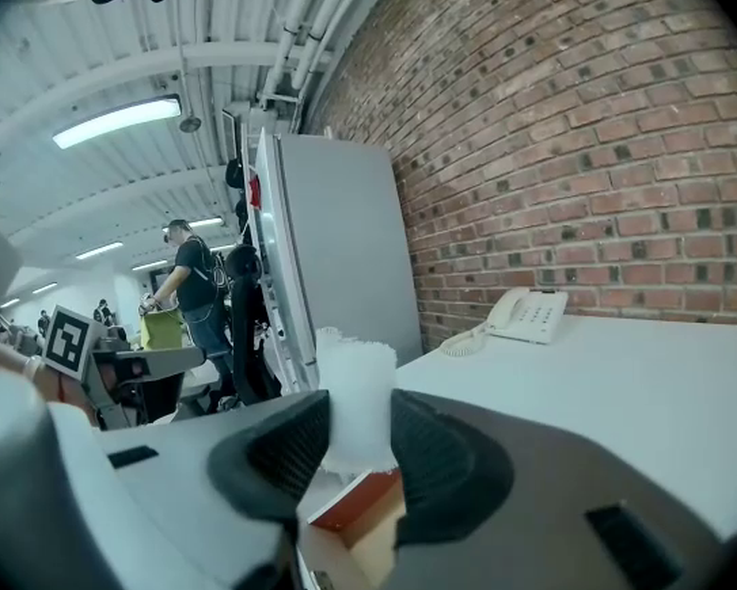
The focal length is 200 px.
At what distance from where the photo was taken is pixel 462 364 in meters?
0.386

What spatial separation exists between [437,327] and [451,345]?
0.483 metres

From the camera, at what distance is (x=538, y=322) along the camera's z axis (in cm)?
39.5

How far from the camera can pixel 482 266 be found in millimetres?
676

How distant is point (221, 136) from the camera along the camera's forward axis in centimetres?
169.7

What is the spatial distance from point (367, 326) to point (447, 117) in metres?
0.860

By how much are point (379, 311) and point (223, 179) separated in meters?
3.199

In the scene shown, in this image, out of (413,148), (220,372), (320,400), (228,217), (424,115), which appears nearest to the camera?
(320,400)

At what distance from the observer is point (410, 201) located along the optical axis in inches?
34.79

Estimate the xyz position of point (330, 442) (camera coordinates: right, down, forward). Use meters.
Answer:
(-0.021, 0.084, 0.100)

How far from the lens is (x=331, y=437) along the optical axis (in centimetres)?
10.0

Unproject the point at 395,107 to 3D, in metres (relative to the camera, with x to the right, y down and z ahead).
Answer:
(0.137, -0.894, 0.776)

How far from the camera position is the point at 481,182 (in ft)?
1.945

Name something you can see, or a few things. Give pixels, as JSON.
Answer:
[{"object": "white desk", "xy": [631, 384]}, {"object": "open drawer", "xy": [365, 525]}]

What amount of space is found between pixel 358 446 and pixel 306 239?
25.56 inches

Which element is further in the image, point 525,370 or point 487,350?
point 487,350

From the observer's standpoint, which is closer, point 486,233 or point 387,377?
point 387,377

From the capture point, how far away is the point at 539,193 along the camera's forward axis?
45.3cm
